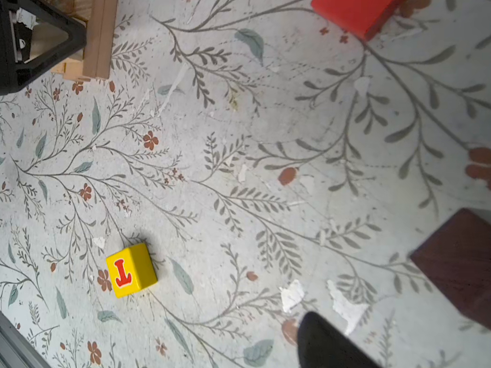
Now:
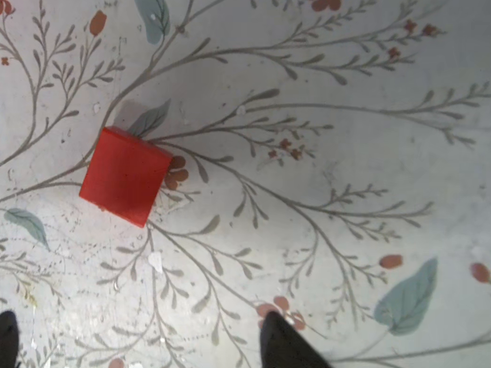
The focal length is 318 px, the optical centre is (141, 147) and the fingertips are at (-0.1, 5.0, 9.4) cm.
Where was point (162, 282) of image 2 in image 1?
[361, 106]
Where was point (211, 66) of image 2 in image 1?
out of view
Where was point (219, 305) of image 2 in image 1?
[421, 139]
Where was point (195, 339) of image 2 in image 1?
[379, 167]
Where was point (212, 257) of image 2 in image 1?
[430, 89]
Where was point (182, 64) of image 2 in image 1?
out of view
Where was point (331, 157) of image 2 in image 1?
out of view
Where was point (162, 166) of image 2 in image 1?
out of view
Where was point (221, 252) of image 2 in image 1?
[444, 85]
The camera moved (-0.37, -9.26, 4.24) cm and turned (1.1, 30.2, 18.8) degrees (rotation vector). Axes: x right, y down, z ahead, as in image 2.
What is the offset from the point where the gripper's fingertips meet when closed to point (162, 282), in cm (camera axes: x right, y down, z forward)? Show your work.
In image 1: (361, 106)
Lens distortion: small
Corrected for the turn = (361, 106) rotated by (-1.1, -30.2, -18.8) degrees = (149, 86)
Shift in y = 86 - 282 = -196 px
Pixels from centre = 86 - 147 = -61 px
Depth = (focal length × move down - pixels from centre × move ahead) / shift = (318 × (-9.26) - (-61) × 4.24) / (-196) = (-2944.68 - (-258.64)) / (-196) = -2686.04 / (-196) = 13.7 cm
Right of the camera ≈ 0.9 cm
Down from the camera ≈ 5.5 cm
From the fingertips = (right, down, depth) - fingertips = (0.9, 5.5, 13.7) - (-0.1, 5.0, 9.4) = (1.0, 0.5, 4.3) cm
Is that point where the fingertips would close? no
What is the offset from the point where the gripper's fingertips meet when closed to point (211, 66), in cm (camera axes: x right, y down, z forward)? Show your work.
In image 1: out of view, so can't triangulate
Depth ≈ 13.3 cm
Right of the camera ≈ 2.9 cm
Down from the camera ≈ -3.2 cm
From the fingertips = (right, down, depth) - fingertips = (2.9, -3.2, 13.3) - (-0.1, 5.0, 9.4) = (3.0, -8.2, 3.9) cm
Is that point where the fingertips would close? no
